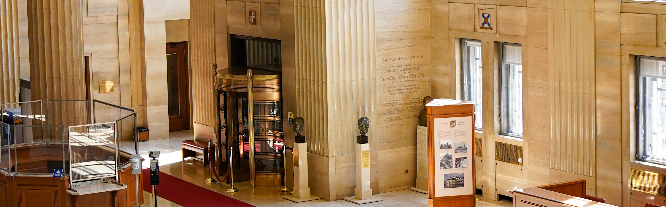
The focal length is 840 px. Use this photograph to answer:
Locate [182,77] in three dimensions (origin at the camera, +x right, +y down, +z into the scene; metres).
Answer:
(-3.74, -0.64, 21.12)

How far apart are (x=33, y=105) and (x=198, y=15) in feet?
14.8

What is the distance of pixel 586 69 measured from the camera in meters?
11.5

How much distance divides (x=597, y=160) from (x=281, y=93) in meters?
5.70

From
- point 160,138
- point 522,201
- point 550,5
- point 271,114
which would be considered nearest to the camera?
point 522,201

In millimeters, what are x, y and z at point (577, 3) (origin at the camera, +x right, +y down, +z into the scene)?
(3326, -1369, 11470)

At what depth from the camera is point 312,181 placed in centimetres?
1404

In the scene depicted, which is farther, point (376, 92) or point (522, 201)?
point (376, 92)

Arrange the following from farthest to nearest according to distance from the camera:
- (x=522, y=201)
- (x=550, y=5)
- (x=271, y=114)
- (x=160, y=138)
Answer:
(x=160, y=138), (x=271, y=114), (x=550, y=5), (x=522, y=201)

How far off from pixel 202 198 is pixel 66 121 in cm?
248

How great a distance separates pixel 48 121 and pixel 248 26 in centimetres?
410

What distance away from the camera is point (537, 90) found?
12448 millimetres

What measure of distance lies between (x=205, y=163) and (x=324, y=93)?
13.8ft

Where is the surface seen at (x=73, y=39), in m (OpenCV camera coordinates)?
(-4.06, -1.01, 13.27)

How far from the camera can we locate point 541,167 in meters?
12.5

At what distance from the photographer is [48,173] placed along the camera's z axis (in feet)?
39.4

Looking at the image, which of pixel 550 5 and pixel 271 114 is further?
pixel 271 114

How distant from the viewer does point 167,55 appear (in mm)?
20753

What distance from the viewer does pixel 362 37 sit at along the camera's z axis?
537 inches

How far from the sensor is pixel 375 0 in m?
13.7

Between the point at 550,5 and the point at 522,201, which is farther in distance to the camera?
the point at 550,5

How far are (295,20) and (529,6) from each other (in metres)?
3.83

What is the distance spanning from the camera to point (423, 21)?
1428 centimetres
